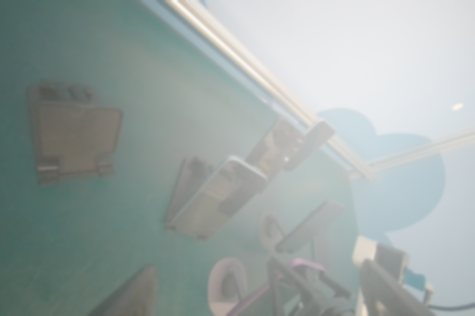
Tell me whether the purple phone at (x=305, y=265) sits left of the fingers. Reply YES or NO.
NO.
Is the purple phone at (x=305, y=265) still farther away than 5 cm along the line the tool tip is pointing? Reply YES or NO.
YES.
